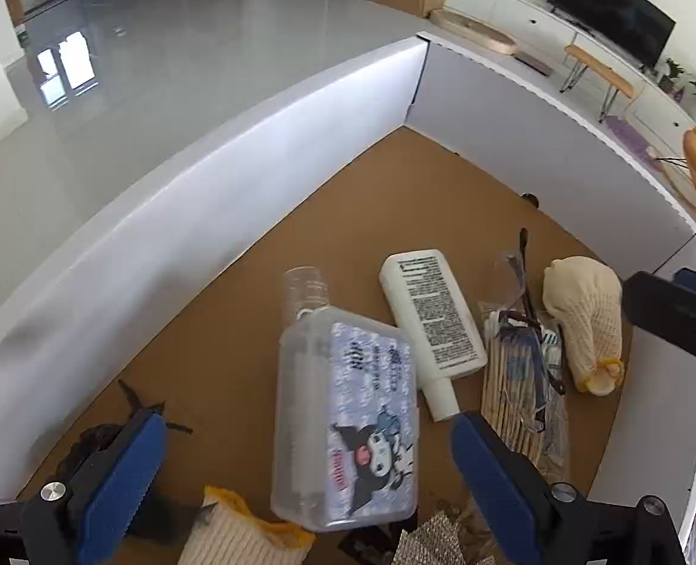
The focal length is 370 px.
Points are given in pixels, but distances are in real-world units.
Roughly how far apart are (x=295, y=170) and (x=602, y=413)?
0.255m

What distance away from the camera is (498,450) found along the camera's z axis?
0.286ft

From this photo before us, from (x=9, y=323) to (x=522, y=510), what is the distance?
181 millimetres

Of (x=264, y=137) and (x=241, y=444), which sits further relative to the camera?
(x=264, y=137)

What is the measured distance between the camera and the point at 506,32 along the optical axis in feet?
6.702

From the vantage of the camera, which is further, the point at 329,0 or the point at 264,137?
the point at 329,0

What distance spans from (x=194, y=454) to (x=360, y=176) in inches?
8.25

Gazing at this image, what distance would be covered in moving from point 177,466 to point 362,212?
7.39 inches

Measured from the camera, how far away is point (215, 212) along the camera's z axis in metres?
0.182

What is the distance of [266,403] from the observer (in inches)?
6.71

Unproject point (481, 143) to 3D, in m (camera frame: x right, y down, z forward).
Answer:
(0.123, -0.126, 0.304)

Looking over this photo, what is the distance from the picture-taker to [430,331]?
18.7cm

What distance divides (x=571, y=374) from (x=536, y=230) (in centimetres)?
11.8

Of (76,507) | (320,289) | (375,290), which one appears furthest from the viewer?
(375,290)

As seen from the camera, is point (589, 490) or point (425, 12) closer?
point (589, 490)

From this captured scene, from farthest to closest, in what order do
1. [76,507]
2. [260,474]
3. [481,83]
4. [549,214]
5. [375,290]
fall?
1. [549,214]
2. [481,83]
3. [375,290]
4. [260,474]
5. [76,507]

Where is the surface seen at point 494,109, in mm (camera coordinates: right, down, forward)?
(129, -149, 276)

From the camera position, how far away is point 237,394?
17.0 centimetres

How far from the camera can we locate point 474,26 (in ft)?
6.629

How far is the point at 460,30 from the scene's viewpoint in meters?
1.968

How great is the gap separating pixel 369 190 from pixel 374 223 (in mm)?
30

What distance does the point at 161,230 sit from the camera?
0.154m

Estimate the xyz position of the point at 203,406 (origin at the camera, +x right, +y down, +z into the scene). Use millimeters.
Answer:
(-70, 61, 164)
